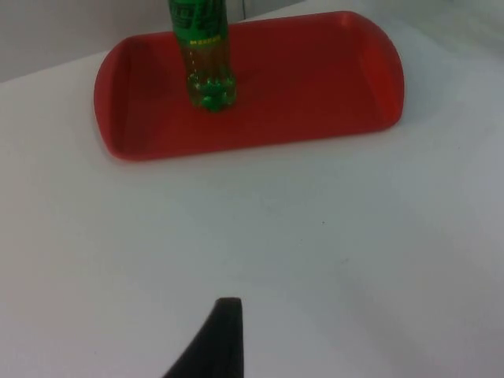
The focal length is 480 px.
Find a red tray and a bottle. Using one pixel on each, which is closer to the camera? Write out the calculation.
Red tray: pixel (319, 75), depth: about 64.8 cm
Bottle: pixel (200, 20), depth: about 51.2 cm
Comparison: 51.2 < 64.8
Closer to the camera: bottle
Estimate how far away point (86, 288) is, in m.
0.462
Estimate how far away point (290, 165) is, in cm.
54.9
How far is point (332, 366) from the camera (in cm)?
40.0
